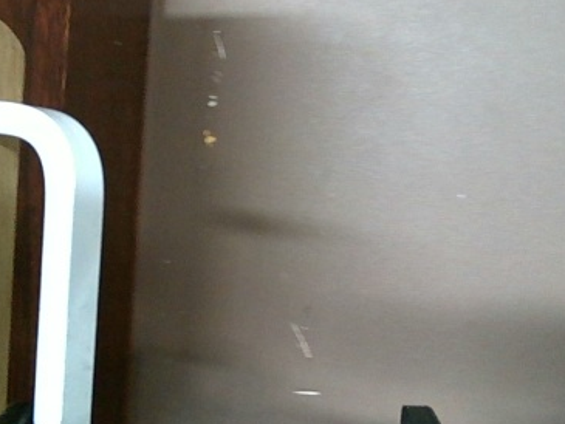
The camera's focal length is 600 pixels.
1. lateral offset of the white handle from the gripper fingers?
A: right 3.5 centimeters
B: left 3.5 centimeters
B
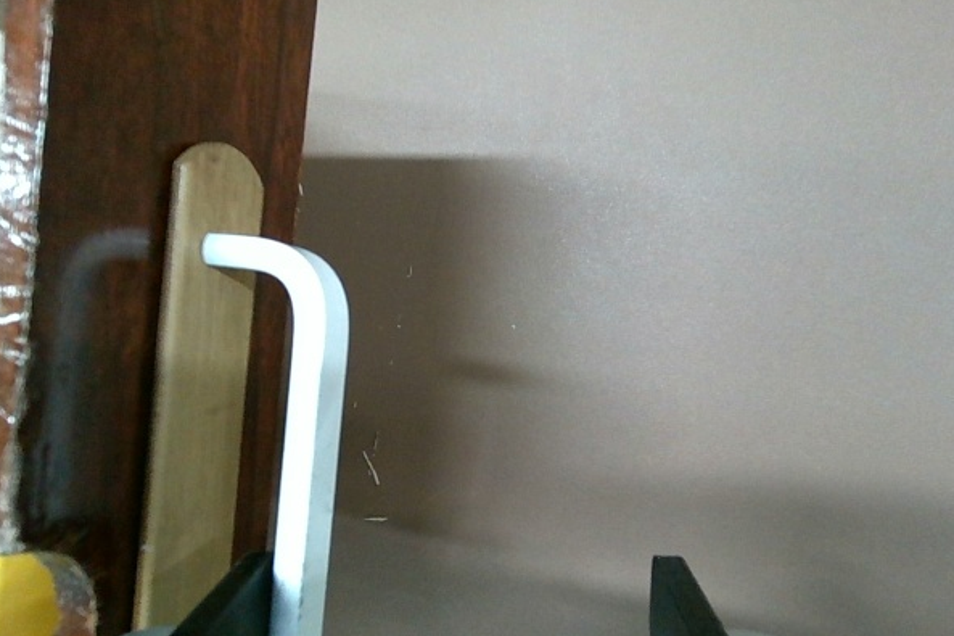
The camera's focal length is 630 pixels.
2. lateral offset of the white handle from the gripper fingers?
A: right 3.3 centimeters
B: left 3.3 centimeters
B
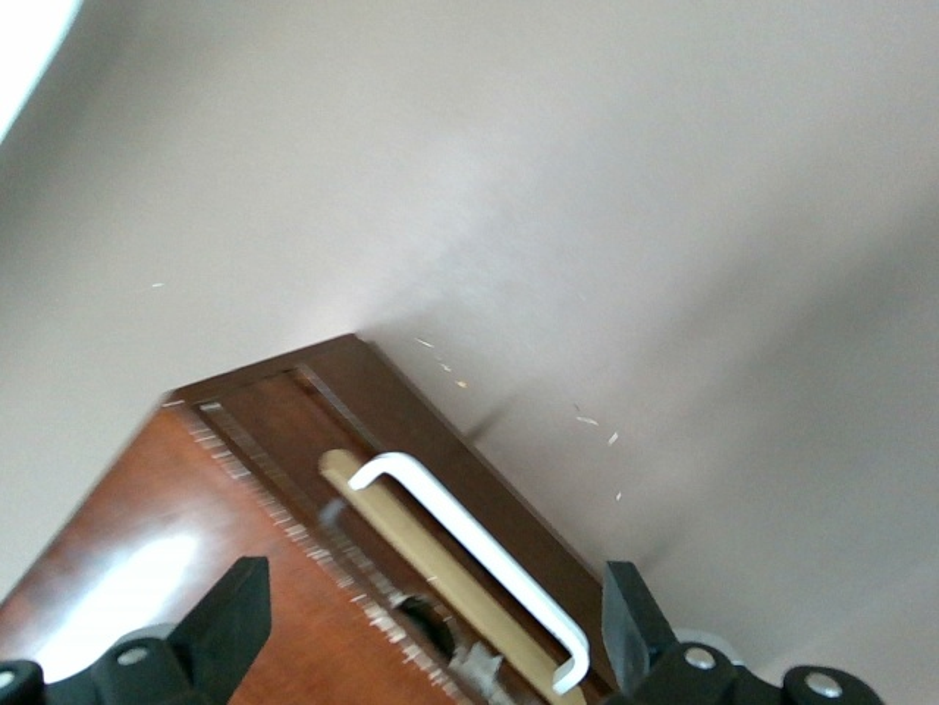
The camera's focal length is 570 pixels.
3. lateral offset of the white handle from the gripper fingers?
A: right 3.0 centimeters
B: left 3.0 centimeters
B
